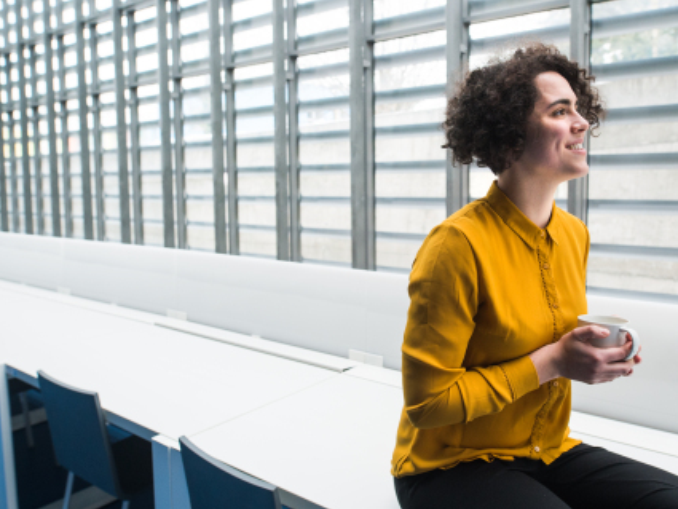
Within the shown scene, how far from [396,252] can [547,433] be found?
308 cm

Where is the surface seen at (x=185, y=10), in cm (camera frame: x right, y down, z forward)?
(-155, -250, 577)

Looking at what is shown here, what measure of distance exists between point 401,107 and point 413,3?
76 centimetres

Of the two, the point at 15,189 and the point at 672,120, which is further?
the point at 15,189

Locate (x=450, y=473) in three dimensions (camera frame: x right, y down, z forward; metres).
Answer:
(0.25, 0.49, 1.26)

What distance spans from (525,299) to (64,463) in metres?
1.85

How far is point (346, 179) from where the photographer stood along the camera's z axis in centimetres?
469

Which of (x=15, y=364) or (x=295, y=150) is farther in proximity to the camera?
(x=295, y=150)

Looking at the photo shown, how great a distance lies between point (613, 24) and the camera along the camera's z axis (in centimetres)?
314

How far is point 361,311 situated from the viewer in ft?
9.68

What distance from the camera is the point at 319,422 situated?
6.80ft

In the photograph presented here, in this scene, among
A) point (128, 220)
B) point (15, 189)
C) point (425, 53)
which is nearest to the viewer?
point (425, 53)

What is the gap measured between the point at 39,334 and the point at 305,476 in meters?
2.28

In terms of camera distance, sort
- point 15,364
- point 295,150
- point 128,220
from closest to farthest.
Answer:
point 15,364 → point 295,150 → point 128,220

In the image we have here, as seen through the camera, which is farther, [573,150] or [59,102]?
[59,102]

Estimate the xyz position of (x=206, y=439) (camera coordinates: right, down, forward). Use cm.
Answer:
(-43, 61, 193)

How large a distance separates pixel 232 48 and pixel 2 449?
395 cm

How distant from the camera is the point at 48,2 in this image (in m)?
7.43

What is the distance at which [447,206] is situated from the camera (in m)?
3.82

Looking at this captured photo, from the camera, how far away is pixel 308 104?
4.84m

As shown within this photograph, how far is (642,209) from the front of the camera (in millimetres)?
3192

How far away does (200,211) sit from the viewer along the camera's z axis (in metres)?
5.99

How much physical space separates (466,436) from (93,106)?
6.92 meters
